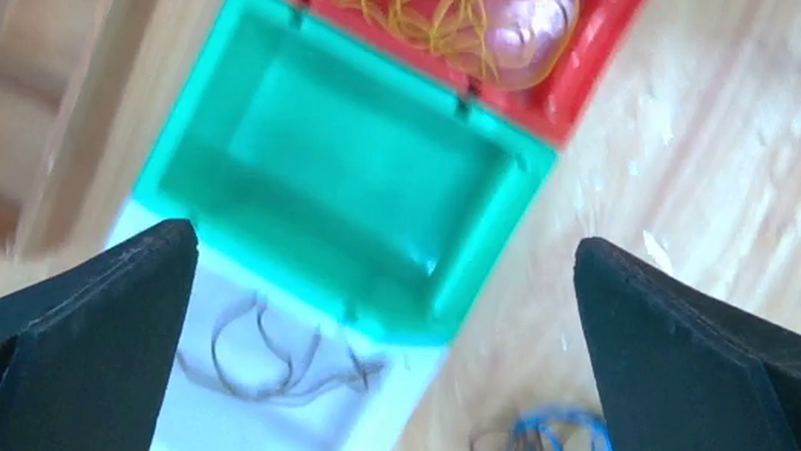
Input: After a 40 cm push forward along its pointing axis, is the end effector still shy of the green bin @ (337,135)?
(A) No (B) Yes
Output: (A) No
Input: What lateral offset separates the green bin @ (337,135) from the gripper's fingertips?
(A) right by 3 cm (B) left by 3 cm
Output: (B) left by 3 cm
